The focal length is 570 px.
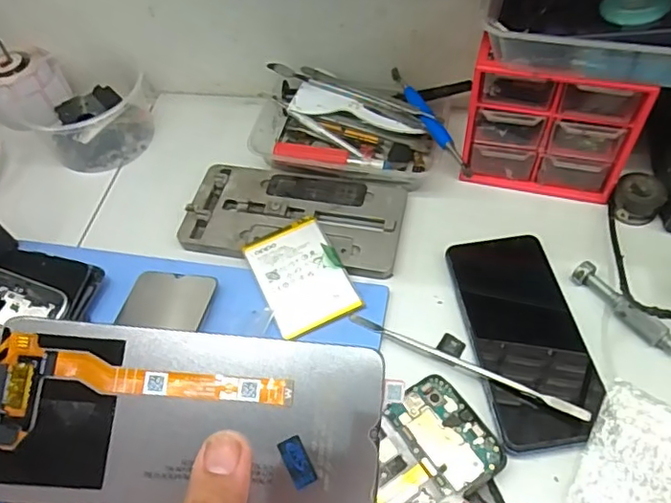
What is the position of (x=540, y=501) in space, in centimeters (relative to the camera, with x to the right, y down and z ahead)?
(12.5, 15.3, 34.6)

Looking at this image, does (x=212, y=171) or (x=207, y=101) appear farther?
(x=207, y=101)

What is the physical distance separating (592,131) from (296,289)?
0.822 ft

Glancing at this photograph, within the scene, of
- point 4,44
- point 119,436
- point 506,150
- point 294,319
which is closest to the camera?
point 119,436

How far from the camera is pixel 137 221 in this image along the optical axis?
499 mm

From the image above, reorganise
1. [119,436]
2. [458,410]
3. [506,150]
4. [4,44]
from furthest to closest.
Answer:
[4,44] → [506,150] → [458,410] → [119,436]

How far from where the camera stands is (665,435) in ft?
1.097

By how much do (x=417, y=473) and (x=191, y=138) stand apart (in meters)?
0.382

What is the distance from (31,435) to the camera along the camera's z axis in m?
0.223

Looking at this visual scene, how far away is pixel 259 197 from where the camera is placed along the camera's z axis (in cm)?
48.2

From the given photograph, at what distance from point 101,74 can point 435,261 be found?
397 millimetres

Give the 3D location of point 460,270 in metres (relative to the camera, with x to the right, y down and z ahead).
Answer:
(0.095, 0.014, 0.430)

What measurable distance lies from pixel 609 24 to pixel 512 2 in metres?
0.075

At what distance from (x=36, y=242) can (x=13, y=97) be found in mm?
159

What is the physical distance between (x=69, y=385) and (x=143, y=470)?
4.5 centimetres

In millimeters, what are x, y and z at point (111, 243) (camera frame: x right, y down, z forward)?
(-190, -7, 484)

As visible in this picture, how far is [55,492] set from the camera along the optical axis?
220mm

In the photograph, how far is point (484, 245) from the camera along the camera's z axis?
1.449ft

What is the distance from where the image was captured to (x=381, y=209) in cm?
46.6

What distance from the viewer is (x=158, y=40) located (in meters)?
0.555

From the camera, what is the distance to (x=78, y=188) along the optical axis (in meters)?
0.527

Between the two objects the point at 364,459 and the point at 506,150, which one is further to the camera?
the point at 506,150

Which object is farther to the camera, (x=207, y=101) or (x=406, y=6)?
(x=207, y=101)
